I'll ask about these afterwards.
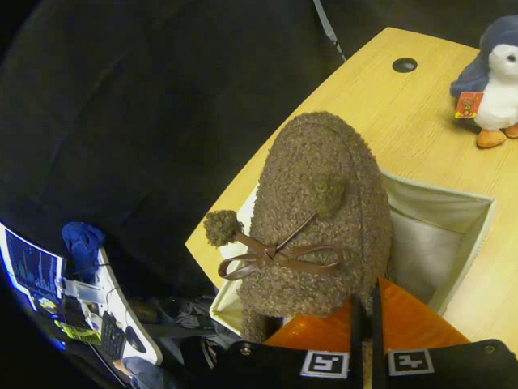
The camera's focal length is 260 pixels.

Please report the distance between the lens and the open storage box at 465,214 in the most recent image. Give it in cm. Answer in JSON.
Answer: {"result_cm": 20.0}
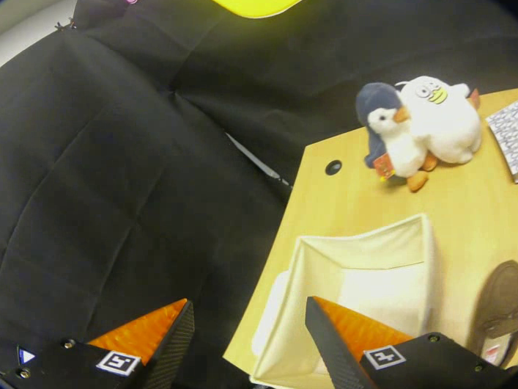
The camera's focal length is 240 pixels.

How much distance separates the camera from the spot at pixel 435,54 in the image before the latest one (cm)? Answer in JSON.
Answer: {"result_cm": 41.3}
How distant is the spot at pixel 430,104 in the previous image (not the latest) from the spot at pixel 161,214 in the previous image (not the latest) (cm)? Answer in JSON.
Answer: {"result_cm": 93.8}
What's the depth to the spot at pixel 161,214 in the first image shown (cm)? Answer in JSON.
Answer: {"result_cm": 96.7}
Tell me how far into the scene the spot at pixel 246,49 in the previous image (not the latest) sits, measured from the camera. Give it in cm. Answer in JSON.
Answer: {"result_cm": 71.4}
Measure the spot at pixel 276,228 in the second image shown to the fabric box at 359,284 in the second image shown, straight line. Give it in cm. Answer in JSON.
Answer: {"result_cm": 71.1}
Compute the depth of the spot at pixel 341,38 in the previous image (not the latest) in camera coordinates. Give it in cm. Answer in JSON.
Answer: {"result_cm": 79.6}
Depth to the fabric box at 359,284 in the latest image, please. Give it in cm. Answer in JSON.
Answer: {"result_cm": 36.5}
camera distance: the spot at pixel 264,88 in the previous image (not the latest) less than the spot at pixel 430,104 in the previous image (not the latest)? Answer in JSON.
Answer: {"result": false}
